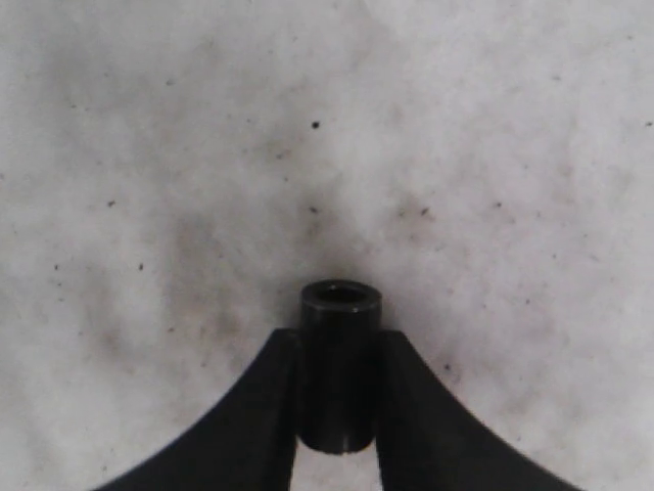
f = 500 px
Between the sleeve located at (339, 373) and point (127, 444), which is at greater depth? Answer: Point (127, 444), it's more distant.
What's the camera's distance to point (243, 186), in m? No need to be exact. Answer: About 0.12 metres from the camera.
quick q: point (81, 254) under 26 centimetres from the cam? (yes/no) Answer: yes
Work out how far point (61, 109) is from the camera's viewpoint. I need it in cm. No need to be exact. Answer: I'd say 12 centimetres.
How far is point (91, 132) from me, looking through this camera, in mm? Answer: Close to 118 millimetres.
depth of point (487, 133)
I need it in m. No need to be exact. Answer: The depth is 0.12 metres.
